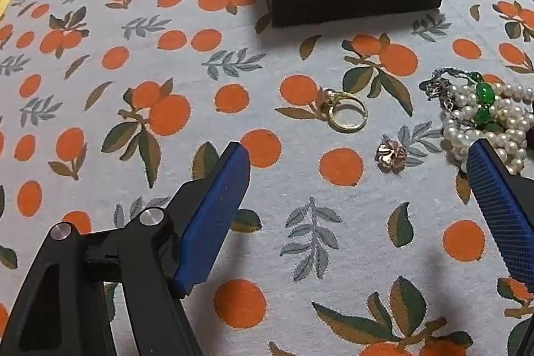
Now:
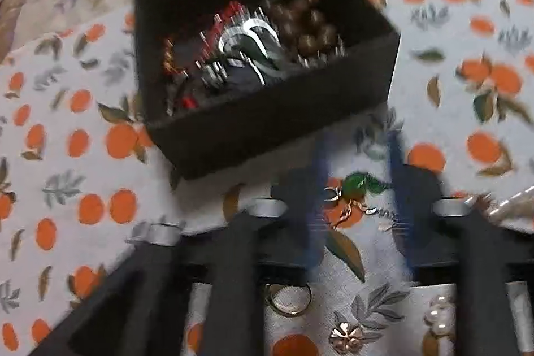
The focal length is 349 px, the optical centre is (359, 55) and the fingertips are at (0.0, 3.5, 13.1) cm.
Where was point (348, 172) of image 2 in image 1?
[405, 43]
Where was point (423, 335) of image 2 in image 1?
[456, 173]
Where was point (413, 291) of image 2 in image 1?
[450, 133]
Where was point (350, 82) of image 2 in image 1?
out of view
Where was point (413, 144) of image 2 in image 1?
[457, 38]
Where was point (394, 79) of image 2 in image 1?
out of view
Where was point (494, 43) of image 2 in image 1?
out of view
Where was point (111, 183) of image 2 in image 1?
[197, 25]
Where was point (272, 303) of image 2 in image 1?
[329, 119]
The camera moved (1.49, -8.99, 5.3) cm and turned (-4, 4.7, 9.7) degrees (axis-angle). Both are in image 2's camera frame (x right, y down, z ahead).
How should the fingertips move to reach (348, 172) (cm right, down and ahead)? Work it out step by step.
Same point in image 1: (405, 43)
Lens distortion: small
Corrected for the turn = (405, 43) rotated by (4, -4.7, -9.7) degrees = (372, 14)
Disparity in y = 14 - 172 = -158 px
Pixels from centre = 14 - 55 = -41 px
Depth = (focal length * move down - pixels from centre * move ahead) / disparity = (349 * (-8.99) - (-41) * 5.3) / (-158) = (-3137.51 - (-217.3)) / (-158) = -2920.21 / (-158) = 18.5 cm
Right of the camera ≈ -0.6 cm
Down from the camera ≈ 6.5 cm
Offset = (right, down, depth) - fingertips = (-0.6, 6.5, 18.5) - (0.0, 3.5, 13.1) = (-0.6, 3.0, 5.4) cm
Would the fingertips close on that exact spot? no
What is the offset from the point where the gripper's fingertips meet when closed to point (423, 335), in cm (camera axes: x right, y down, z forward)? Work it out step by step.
Same point in image 1: (456, 173)
Lens distortion: too large to triangulate
Depth by eye ≈ 12.0 cm
Right of the camera ≈ 3.0 cm
Down from the camera ≈ 12.9 cm
Offset = (right, down, depth) - fingertips = (3.0, 12.9, 12.0) - (0.0, 3.5, 13.1) = (3.0, 9.4, -1.1) cm
Would the fingertips close on that exact spot? no
